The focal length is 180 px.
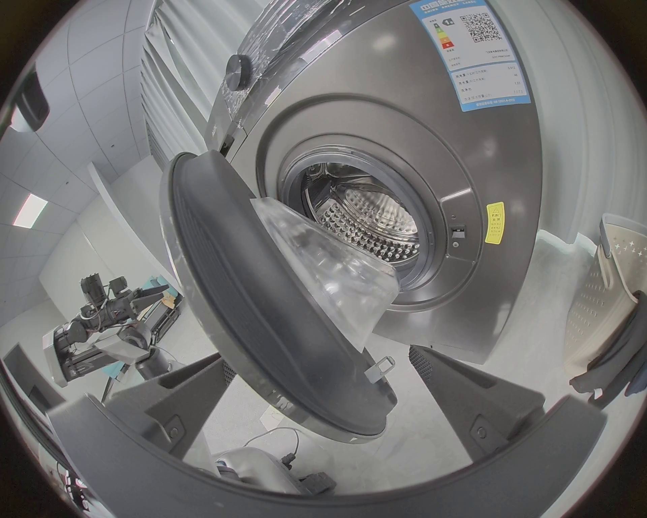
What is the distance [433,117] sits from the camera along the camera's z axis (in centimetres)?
11.6

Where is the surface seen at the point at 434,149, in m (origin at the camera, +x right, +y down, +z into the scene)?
(0.109, -0.109, 0.139)

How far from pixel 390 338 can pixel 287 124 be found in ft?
2.111

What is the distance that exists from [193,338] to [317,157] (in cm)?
176.4

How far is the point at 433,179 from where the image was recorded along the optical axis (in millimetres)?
164

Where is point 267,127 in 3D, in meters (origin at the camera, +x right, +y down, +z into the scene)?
(-0.089, -0.208, 0.230)

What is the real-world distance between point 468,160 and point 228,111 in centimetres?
37.1

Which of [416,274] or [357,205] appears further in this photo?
[357,205]

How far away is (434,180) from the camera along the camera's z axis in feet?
0.540

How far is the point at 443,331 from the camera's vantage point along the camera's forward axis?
332 millimetres

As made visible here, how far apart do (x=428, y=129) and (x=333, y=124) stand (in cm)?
11.2

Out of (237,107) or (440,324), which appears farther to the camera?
(440,324)

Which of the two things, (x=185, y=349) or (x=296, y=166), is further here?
(x=185, y=349)

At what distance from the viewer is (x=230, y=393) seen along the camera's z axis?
0.693 m

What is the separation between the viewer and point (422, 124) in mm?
128

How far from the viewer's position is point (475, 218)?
0.514 ft

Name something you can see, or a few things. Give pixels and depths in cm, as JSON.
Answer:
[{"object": "drum", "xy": [364, 216], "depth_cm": 61.1}]

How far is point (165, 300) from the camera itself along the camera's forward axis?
173.7 centimetres
